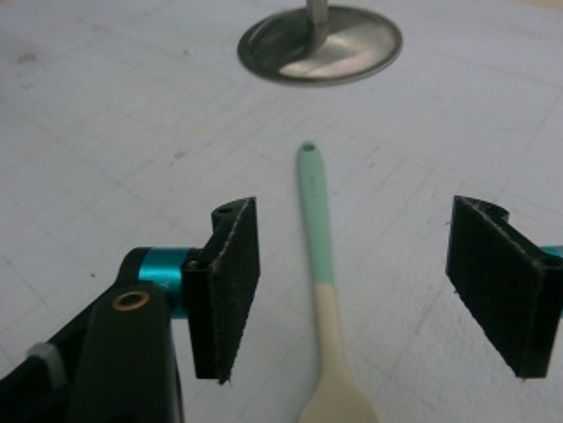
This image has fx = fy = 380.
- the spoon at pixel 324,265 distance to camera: 0.19 metres
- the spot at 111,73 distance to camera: 0.35 metres
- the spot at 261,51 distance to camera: 0.34 metres
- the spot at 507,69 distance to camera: 0.29 metres
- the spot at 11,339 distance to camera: 0.19 metres
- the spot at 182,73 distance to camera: 0.34 metres
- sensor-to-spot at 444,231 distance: 0.20 metres
